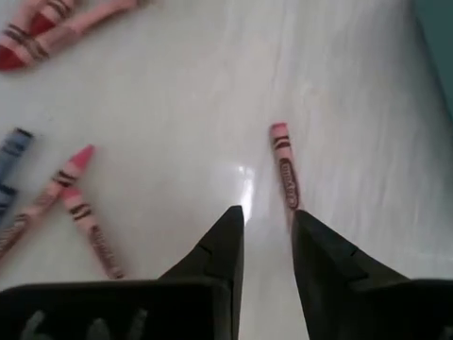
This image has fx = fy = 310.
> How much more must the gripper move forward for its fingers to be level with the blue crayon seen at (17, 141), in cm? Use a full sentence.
Along the gripper's pointing direction, the blue crayon seen at (17, 141) lies ahead of the fingertips by 5.9 centimeters.
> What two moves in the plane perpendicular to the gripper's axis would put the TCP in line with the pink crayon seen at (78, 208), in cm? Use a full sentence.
The in-plane displacement from the gripper axis to the pink crayon seen at (78, 208) amounts to 9.6 centimeters left and 2.0 centimeters down.
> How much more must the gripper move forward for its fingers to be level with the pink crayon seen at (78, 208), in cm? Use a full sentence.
Along the gripper's pointing direction, the pink crayon seen at (78, 208) lies ahead of the fingertips by 5.0 centimeters.
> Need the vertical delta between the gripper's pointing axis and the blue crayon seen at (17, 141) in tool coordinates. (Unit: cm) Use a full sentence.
Viewed through the wrist-mounted camera, the blue crayon seen at (17, 141) is displaced vertically from the gripper's boresight by 1.4 centimeters up.
